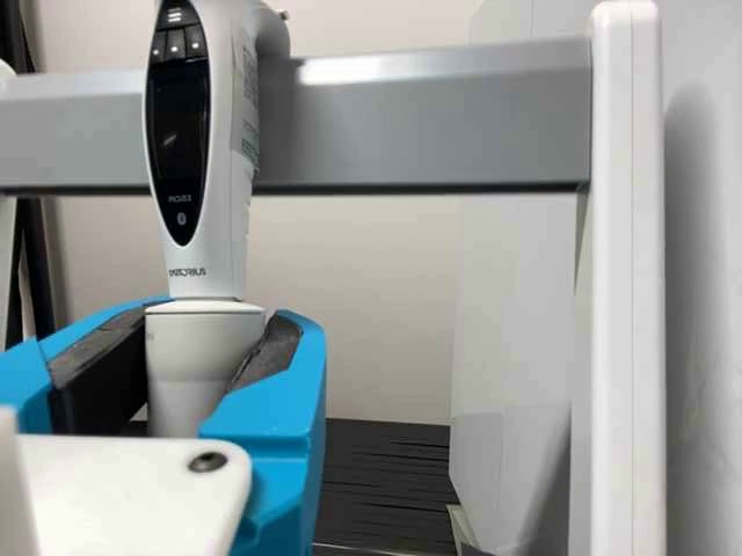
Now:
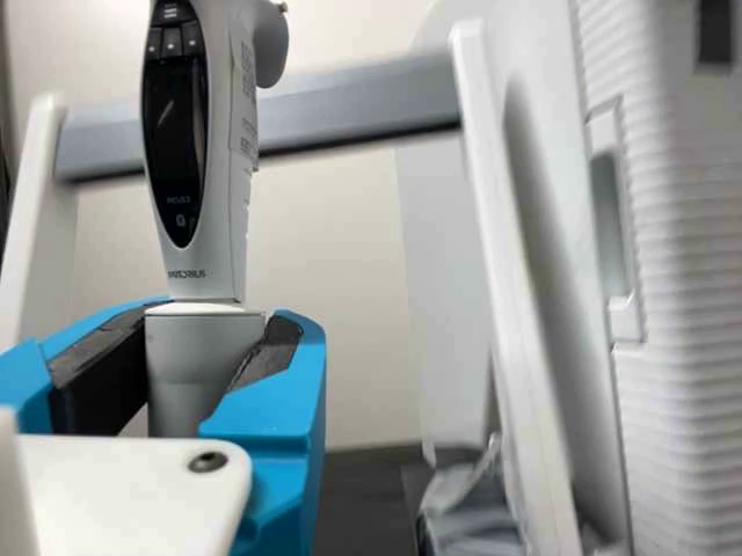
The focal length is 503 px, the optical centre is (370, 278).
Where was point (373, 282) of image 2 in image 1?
[420, 238]
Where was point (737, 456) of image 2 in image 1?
out of view
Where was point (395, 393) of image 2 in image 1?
[429, 360]
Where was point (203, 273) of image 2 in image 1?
moved
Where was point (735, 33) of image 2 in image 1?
out of view
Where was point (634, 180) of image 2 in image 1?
out of view
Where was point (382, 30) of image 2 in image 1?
out of view
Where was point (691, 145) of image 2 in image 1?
out of view
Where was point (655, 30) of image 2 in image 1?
out of view
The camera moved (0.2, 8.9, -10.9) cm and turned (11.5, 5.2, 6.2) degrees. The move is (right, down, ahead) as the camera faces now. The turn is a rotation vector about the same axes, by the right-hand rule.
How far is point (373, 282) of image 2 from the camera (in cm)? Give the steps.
Same point in image 1: (420, 238)
Lens distortion: small
Without the rotation = (420, 238) rotated by (-11.5, -5.2, -6.2) degrees = (375, 336)
Parallax in y = 336 - 282 = 54 px
Pixels from centre = 336 - 278 = 58 px
Depth = (focal length · move down - pixels from centre · move ahead) / parallax = (503 · 8.9 - 58 · (-10.9)) / 54 = (4476.7 - (-632.2)) / 54 = 5108.9 / 54 = 94.6 cm
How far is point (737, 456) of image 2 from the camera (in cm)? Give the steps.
Same point in image 1: out of view, so can't triangulate
Depth by eye ≈ 21.4 cm
